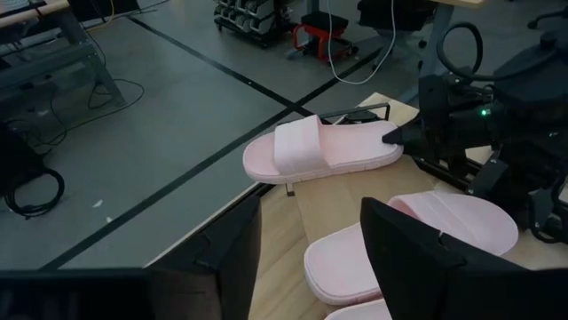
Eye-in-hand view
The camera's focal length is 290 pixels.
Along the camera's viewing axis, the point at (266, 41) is 3.06 meters out.
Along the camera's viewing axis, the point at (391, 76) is 2.41 meters out.
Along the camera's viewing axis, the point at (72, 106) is 2.55 meters out.
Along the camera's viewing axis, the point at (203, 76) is 2.73 meters out.
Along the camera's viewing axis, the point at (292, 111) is 2.21 meters out.
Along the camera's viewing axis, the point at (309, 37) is 2.76 meters out.
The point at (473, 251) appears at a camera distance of 0.07 meters.
